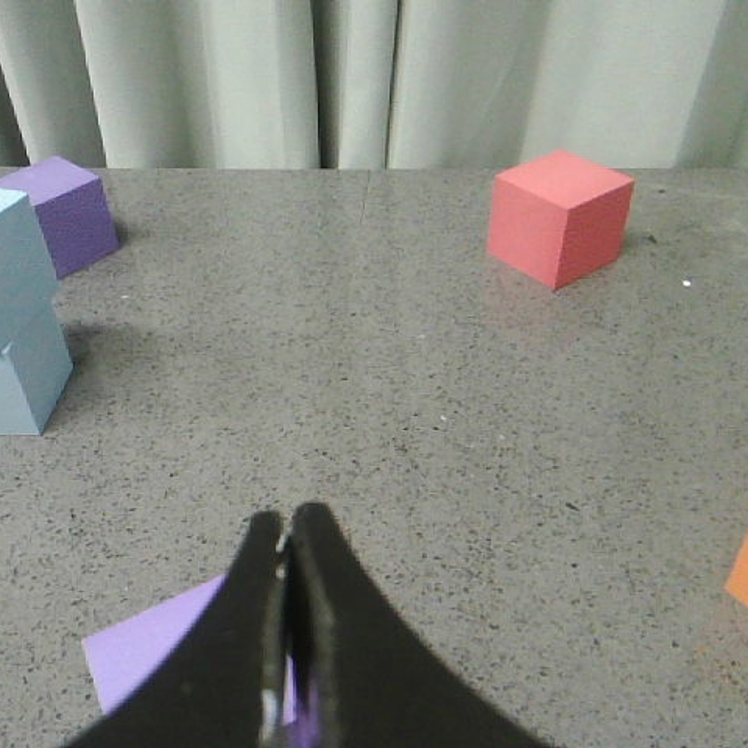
### How far does the big purple cube at pixel <66, 194> sit from the red cube at pixel <561, 203>?
roughly 0.325 metres

### I'm about to grab the red cube at pixel <561, 203>. How wide is it?
roughly 0.089 metres

